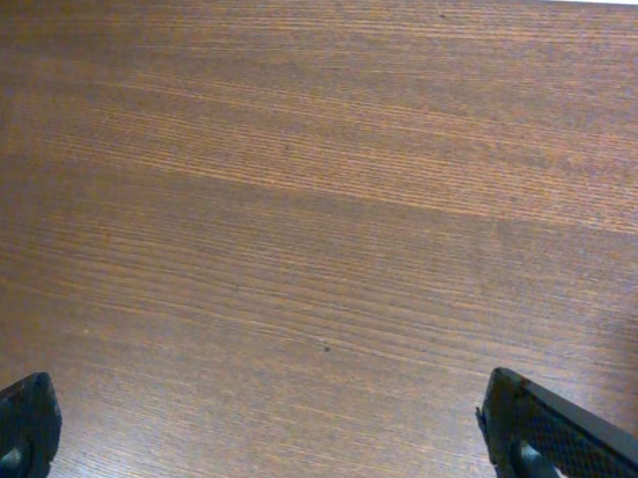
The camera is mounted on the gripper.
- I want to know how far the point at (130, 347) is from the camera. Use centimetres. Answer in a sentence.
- The z-distance from the camera to the point at (130, 347) is 31.3 centimetres.
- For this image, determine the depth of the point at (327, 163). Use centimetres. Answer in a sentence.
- The depth of the point at (327, 163) is 31.5 centimetres.
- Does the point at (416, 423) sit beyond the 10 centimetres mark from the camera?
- yes
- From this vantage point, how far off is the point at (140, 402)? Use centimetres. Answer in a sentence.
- In camera coordinates, the point at (140, 402) has a depth of 30.9 centimetres.
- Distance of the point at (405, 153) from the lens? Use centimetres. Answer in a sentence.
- The point at (405, 153) sits 31.2 centimetres from the camera.
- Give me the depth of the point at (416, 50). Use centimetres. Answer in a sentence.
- The camera is separated from the point at (416, 50) by 31.7 centimetres.
